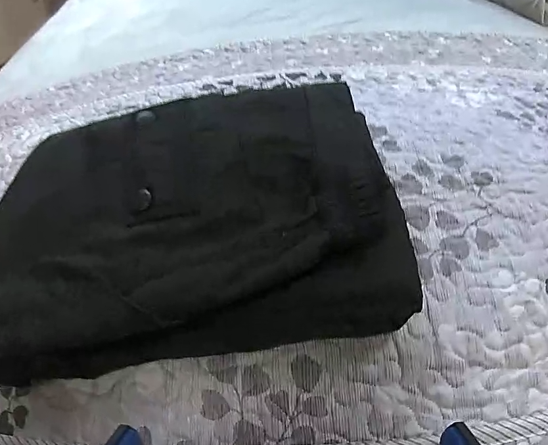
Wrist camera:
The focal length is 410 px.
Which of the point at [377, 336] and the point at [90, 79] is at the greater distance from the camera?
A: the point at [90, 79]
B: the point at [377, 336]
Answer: A
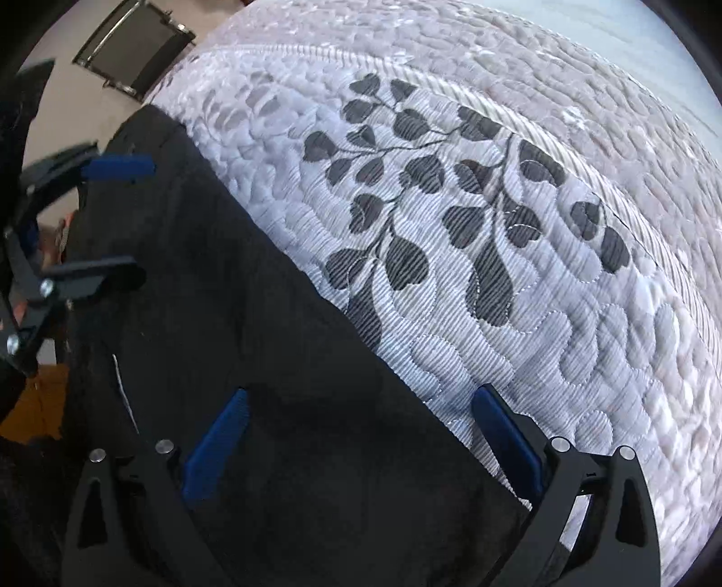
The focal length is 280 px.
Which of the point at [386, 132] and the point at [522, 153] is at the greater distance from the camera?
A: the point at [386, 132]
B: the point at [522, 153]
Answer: A
